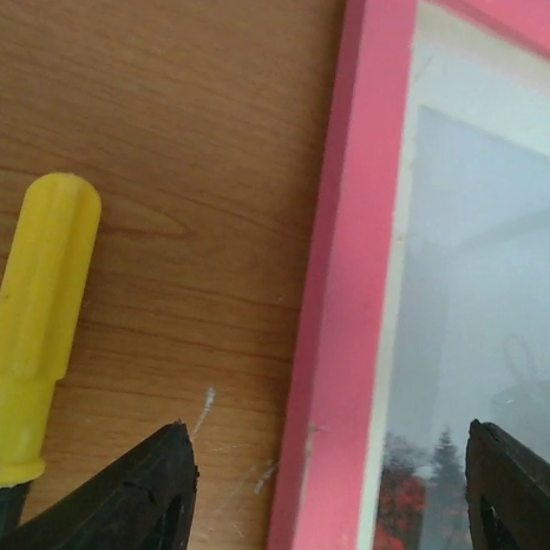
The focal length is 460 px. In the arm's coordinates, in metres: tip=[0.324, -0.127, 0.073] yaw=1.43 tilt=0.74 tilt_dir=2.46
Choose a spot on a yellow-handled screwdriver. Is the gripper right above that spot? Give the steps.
Yellow-handled screwdriver: at (33, 319)
Spot straight below the gripper: (247, 423)
Offset right in the image: about -0.062 m
Offset up in the image: about 0.030 m
Image right, in the arm's axes = (cos(yaw), sin(yaw)) = (cos(1.43), sin(1.43)) = (0.140, 0.990)
Image up, in the arm's axes = (-sin(yaw), cos(yaw)) = (-0.990, 0.140)
Move = offset right * image right + offset up * image up = -0.062 * (0.140, 0.990) + 0.030 * (-0.990, 0.140) = (-0.038, -0.057) m
Goal = tip + move = (0.324, -0.127) + (-0.038, -0.057) = (0.286, -0.184) m
Distance to move = sqrt((-0.038)^2 + (-0.057)^2) = 0.069 m
Lined up (within 0.02 m)? 0.069 >= 0.02, so no
